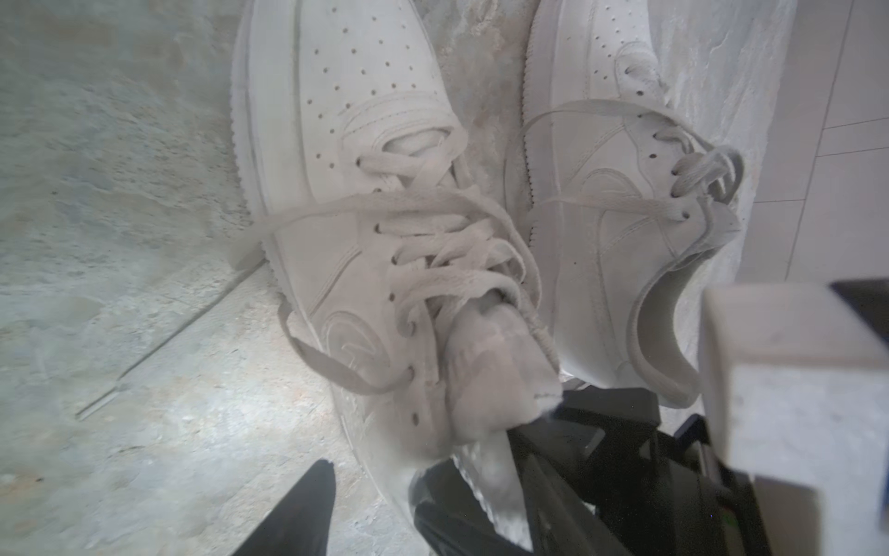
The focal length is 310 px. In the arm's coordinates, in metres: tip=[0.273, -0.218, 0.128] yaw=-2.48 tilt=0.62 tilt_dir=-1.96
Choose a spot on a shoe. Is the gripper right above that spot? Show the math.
Shoe: pixel (634, 188)
Where the gripper would land: (335, 352)
Gap right in the picture: about 0.149 m
Gap up in the picture: about 0.088 m
Picture right, in the arm's axes = (cos(yaw), sin(yaw)) = (cos(-2.48), sin(-2.48)) = (-0.789, -0.614)
Picture up, in the arm's axes = (-sin(yaw), cos(yaw)) = (0.614, -0.789)
Move = gap right * picture right + gap up * picture up = 0.149 * (-0.789, -0.614) + 0.088 * (0.614, -0.789) = (-0.064, -0.161) m
New position = tip + move = (0.273, -0.218) + (-0.064, -0.161) = (0.209, -0.379) m
Length of the move = sqrt((-0.064)^2 + (-0.161)^2) = 0.173 m
Lined up (within 0.02 m)? 0.173 >= 0.02, so no
